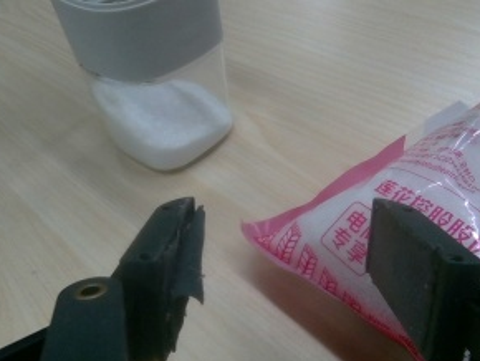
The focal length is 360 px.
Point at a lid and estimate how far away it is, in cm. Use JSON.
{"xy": [136, 38], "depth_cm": 16.5}
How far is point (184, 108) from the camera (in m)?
0.208
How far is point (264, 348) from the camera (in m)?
0.160
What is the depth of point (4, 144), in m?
0.265
